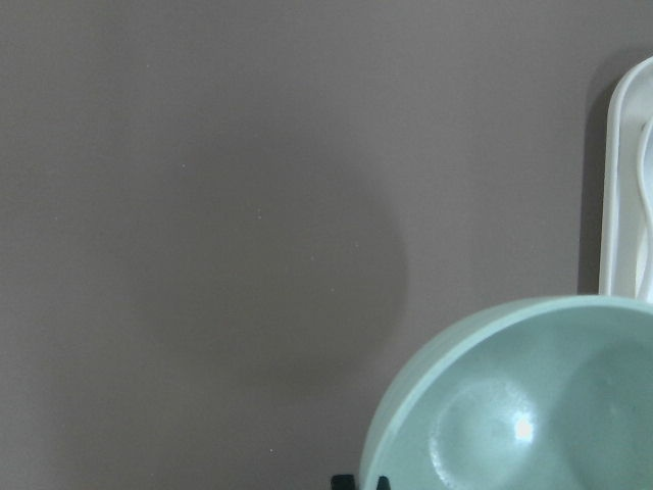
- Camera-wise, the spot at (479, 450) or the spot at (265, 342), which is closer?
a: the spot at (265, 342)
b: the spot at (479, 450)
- b
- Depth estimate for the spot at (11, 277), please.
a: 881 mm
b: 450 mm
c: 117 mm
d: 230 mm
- d
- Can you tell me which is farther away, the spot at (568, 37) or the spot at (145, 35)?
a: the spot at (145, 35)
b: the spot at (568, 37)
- b
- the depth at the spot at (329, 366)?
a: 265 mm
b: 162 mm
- a
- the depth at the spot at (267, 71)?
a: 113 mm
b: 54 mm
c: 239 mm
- c
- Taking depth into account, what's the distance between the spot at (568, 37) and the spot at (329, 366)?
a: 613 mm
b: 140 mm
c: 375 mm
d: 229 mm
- d
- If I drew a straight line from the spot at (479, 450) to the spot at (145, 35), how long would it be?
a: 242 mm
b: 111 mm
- a
